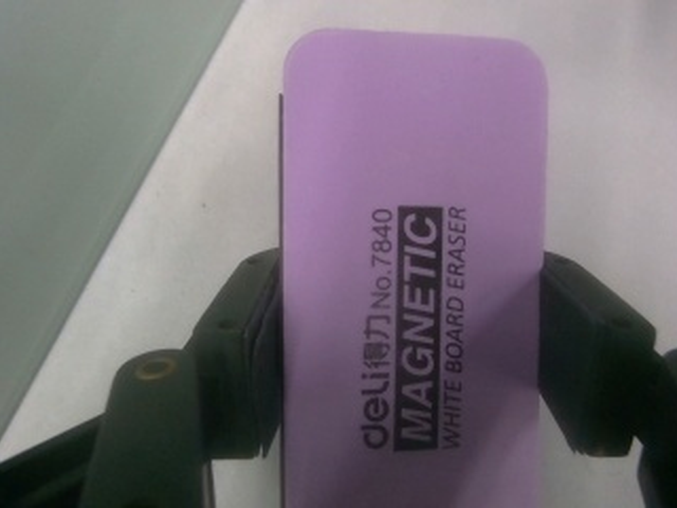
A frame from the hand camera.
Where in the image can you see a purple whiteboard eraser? [415, 263]
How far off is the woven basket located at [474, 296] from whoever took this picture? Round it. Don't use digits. Not visible.
